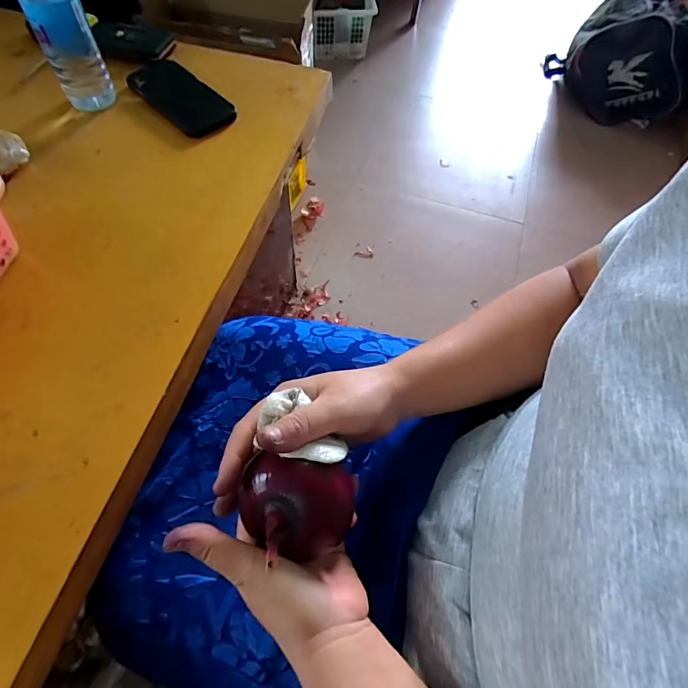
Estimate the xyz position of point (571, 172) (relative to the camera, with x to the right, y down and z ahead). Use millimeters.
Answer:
(692, -522, 1293)

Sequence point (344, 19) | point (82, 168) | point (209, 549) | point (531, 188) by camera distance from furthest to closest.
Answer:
1. point (344, 19)
2. point (531, 188)
3. point (82, 168)
4. point (209, 549)

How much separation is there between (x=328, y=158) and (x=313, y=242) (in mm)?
297

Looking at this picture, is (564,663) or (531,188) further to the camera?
(531,188)

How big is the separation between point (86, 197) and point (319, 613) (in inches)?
19.76

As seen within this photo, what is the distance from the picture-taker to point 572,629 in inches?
5.36

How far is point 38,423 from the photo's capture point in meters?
0.360

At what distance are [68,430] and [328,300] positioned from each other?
68.6 cm

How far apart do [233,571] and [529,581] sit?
15.8 centimetres

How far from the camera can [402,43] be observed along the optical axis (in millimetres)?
1566

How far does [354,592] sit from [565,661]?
15.8cm

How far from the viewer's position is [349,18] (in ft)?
4.430

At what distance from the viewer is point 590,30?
1303 mm

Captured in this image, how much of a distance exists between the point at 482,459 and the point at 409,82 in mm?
1590

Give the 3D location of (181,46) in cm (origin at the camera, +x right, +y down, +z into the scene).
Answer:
(-24.5, -45.0, 64.3)

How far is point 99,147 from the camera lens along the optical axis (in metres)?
0.540

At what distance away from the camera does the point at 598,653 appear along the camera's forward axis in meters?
0.126

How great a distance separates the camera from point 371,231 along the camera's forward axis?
1105 mm

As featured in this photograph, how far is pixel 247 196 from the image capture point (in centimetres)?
50.4

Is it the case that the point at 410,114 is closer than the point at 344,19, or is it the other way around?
the point at 344,19

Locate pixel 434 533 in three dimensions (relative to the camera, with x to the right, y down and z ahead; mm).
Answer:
(62, 130, 292)

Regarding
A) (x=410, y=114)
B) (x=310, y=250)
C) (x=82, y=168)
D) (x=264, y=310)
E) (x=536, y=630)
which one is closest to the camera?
(x=536, y=630)
